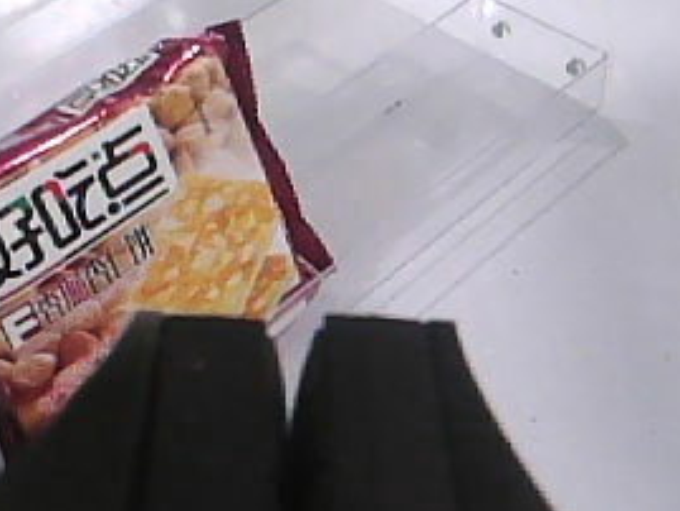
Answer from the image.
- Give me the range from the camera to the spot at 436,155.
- ~22.3 in.
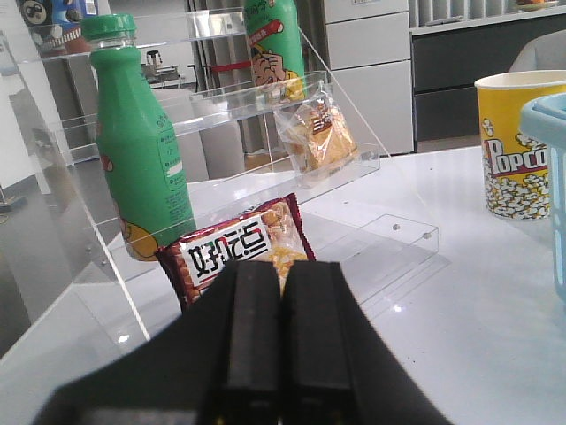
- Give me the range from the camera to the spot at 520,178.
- ~21.6 in.
